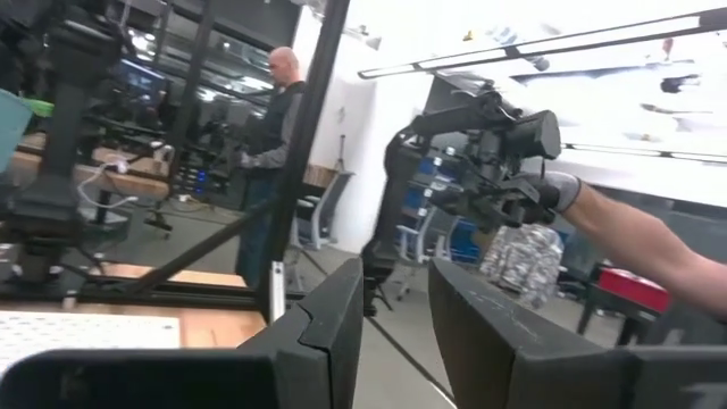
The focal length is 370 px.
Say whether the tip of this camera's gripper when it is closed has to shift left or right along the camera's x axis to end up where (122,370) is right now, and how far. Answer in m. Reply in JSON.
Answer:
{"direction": "left", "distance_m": 0.033}

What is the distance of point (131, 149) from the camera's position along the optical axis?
6.232 ft

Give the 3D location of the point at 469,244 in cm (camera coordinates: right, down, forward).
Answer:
(143.7, 50.8, 508.9)

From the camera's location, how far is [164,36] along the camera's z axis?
337.8 cm

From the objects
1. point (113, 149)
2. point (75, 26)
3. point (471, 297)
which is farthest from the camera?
point (113, 149)

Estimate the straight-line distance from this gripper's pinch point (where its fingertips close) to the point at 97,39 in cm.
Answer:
63.6

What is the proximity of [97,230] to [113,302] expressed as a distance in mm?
2366

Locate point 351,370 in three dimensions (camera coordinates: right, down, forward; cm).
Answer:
(-0.3, 3.6, 8.1)

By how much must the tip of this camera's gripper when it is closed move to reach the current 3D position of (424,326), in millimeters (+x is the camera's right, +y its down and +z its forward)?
(514, 1044, 3185)

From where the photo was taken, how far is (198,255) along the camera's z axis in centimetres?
65.6

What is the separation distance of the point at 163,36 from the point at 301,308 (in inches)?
162.18

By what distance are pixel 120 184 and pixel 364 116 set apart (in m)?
3.203

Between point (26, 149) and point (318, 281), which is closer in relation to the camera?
point (26, 149)

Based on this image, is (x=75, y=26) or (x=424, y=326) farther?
(x=424, y=326)

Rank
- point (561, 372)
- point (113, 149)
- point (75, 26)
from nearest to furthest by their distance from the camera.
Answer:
1. point (561, 372)
2. point (75, 26)
3. point (113, 149)

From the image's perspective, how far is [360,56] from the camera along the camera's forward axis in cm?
440.8

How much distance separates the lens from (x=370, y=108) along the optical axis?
4.461 m

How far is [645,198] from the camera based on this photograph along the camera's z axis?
433.2 centimetres

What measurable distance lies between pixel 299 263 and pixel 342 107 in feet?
6.418

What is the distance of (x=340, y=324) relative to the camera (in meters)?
0.066

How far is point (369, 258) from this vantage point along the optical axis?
85.8 centimetres

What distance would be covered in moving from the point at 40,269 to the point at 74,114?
0.241 meters

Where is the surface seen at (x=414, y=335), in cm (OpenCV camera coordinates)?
(39.9, 105.6, 304.1)

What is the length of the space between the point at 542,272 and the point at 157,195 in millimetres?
3015

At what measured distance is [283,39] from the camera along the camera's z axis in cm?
426.1

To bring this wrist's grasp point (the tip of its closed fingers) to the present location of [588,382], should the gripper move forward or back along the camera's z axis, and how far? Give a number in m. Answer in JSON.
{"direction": "back", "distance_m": 0.068}

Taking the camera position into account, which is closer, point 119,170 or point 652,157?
point 119,170
